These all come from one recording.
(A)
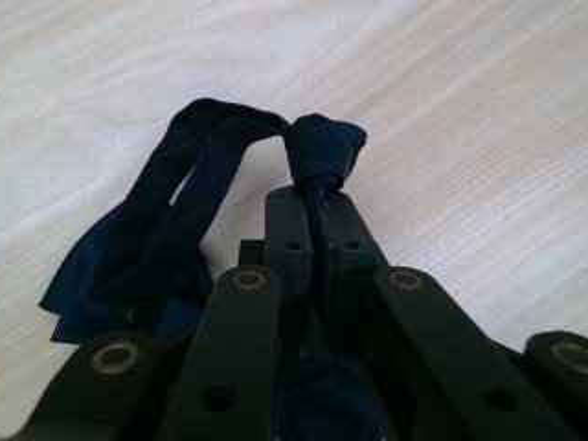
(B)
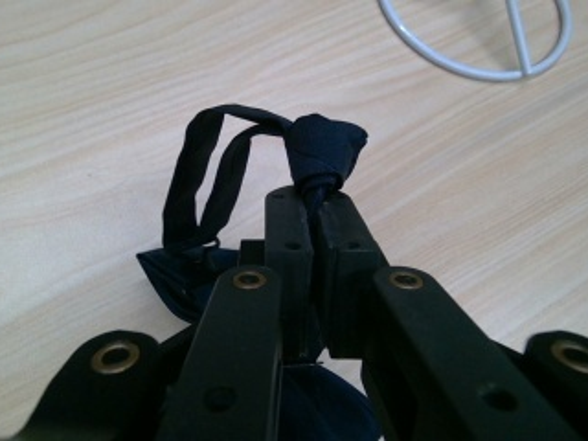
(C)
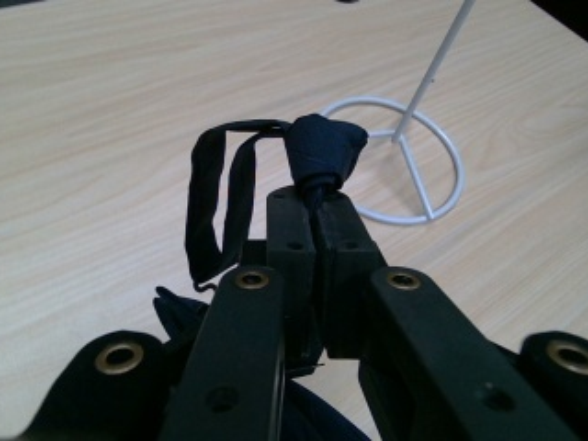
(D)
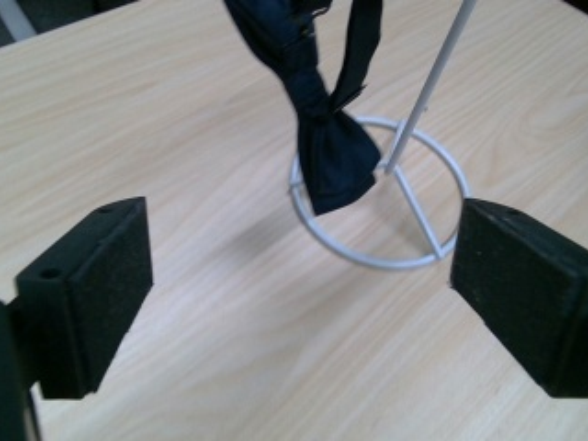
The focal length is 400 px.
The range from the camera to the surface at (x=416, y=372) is 10 inches.
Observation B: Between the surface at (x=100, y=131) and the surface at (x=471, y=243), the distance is 8 inches.
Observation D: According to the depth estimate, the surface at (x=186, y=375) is 9 inches from the camera.
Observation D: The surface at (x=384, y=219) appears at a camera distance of 12 inches.
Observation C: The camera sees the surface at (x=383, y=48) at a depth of 17 inches.
